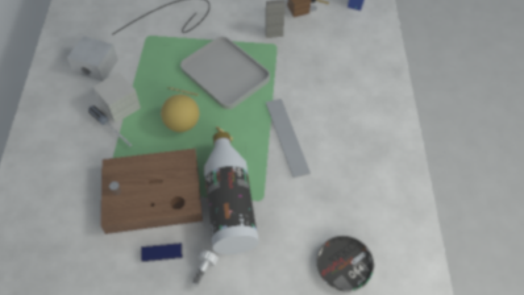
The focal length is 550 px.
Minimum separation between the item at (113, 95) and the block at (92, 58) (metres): 0.044 meters
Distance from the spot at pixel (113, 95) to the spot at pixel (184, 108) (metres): 0.133 meters
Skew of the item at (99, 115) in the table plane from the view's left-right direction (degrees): 44°
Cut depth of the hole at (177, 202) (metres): 0.021 meters
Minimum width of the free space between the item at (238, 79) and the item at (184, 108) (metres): 0.046 meters
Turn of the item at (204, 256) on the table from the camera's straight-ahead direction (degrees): 23°
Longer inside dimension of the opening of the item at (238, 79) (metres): 0.141 meters
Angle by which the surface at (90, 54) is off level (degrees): 0°
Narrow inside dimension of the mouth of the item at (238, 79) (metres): 0.113 meters
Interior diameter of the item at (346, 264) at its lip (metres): 0.085 meters
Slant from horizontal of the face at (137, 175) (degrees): 0°
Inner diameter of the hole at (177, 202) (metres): 0.024 meters
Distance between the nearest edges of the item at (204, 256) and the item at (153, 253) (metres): 0.026 meters
